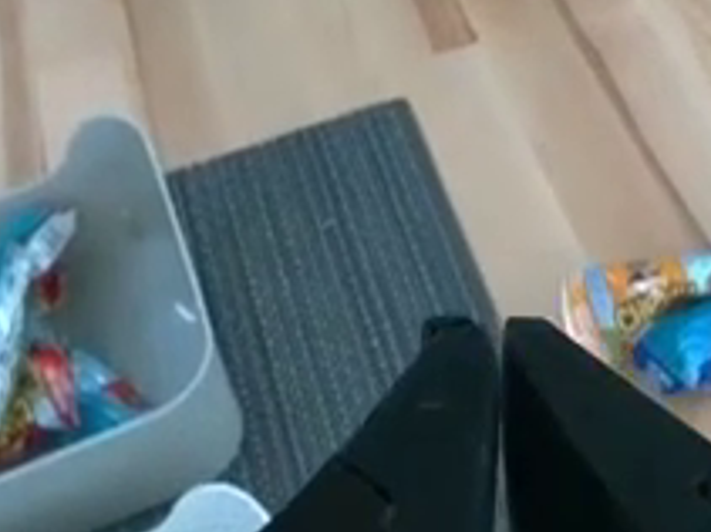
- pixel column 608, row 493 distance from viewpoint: 72 mm.
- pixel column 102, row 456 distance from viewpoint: 371 mm.
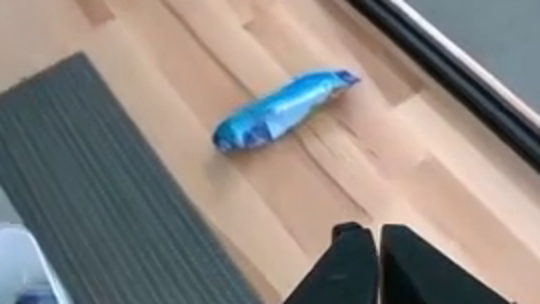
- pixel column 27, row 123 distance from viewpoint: 574 mm.
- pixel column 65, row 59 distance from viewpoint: 611 mm.
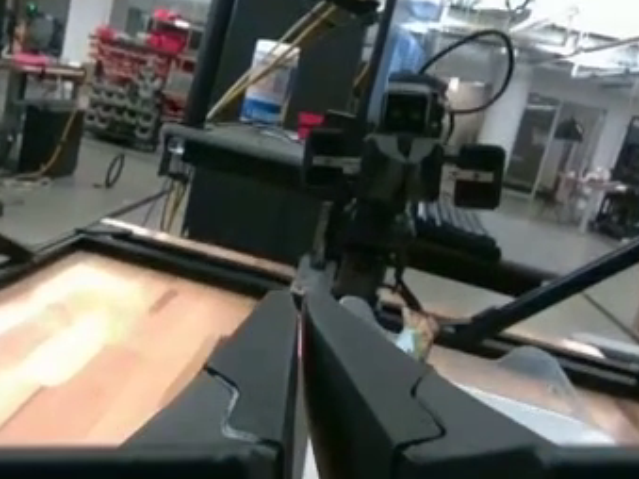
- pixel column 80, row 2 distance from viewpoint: 3874 mm.
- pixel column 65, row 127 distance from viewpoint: 3427 mm.
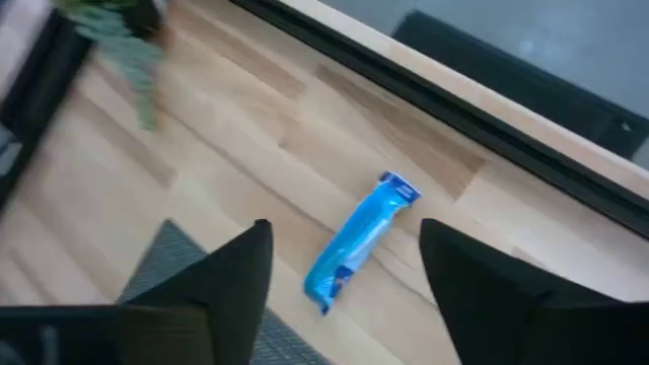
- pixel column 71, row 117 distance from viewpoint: 413 mm.
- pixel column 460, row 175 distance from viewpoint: 270 mm.
